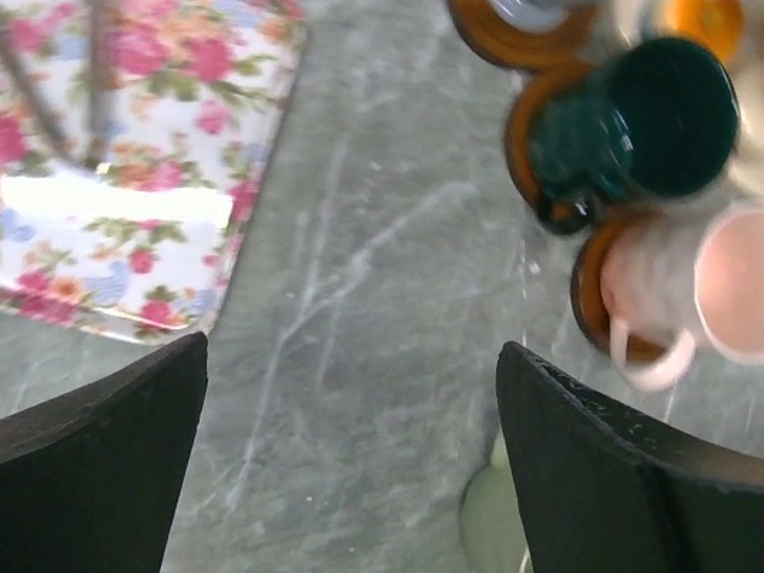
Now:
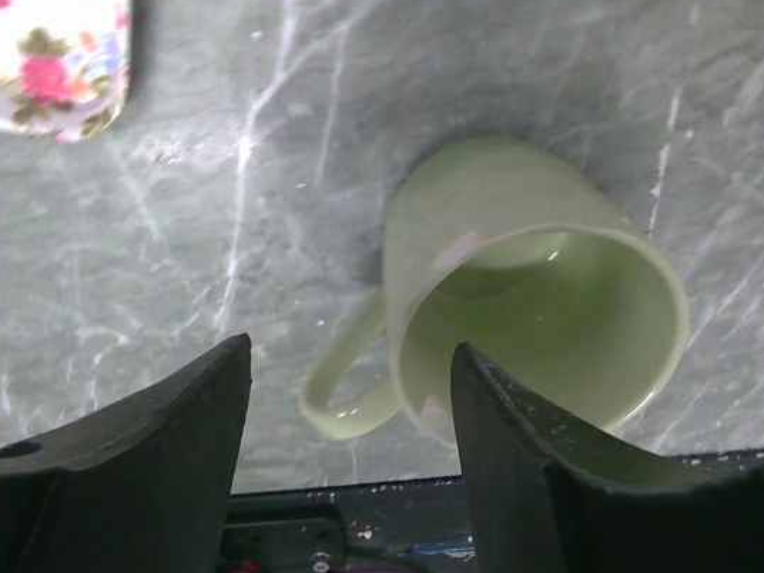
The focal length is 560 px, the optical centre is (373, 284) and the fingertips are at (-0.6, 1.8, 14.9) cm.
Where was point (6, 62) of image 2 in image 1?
[134, 304]
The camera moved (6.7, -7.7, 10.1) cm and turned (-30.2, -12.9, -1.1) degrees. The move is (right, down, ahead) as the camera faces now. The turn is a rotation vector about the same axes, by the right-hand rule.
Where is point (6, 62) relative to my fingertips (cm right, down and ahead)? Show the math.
In image 1: (134, 304)
Lens distortion: small
Corrected for the turn = (134, 304) rotated by (30.2, 12.9, 1.1) degrees = (257, -11)
Disparity in x = 257 - 6 = 251 px
Pixels from centre = 257 - 373 = -116 px
Depth = (focal length · move right - pixels from centre · move ahead) / disparity = (560 · 6.7 - (-116) · 10.1) / 251 = (3752 - (-1171.6)) / 251 = 4923.6 / 251 = 19.6 cm
Right of the camera ≈ -13.0 cm
Down from the camera ≈ -7.9 cm
Offset = (right, down, depth) - fingertips = (-13.0, -7.9, 19.6) - (-0.6, 1.8, 14.9) = (-12.4, -9.7, 4.7) cm
Is that point where the fingertips would close? no
